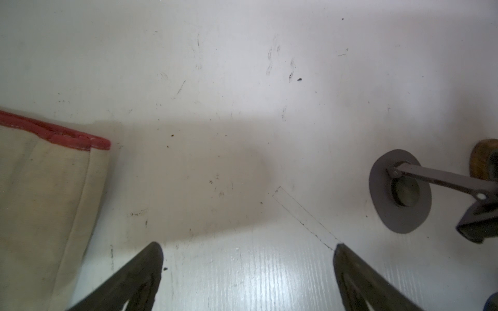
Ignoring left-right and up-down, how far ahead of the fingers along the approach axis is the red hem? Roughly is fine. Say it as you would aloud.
Fifty-three millimetres
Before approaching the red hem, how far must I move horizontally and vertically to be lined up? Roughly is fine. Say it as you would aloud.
One hundred twenty-seven millimetres left / forty-five millimetres up
